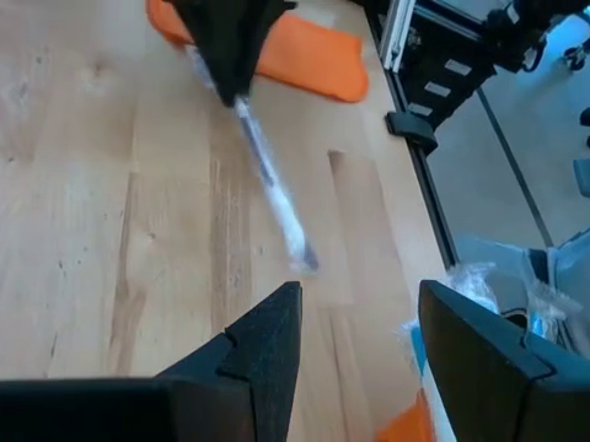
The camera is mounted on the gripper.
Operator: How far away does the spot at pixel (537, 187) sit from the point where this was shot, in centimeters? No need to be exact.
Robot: Around 211 centimeters.
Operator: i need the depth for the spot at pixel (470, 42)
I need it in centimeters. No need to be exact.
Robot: Around 52 centimeters.
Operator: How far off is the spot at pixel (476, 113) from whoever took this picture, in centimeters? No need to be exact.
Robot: Around 225 centimeters.
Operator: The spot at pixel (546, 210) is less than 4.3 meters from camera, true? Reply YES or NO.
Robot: YES.
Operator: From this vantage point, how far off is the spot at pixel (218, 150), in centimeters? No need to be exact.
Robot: Around 27 centimeters.
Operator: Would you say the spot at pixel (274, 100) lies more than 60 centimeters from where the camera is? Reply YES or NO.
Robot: NO.
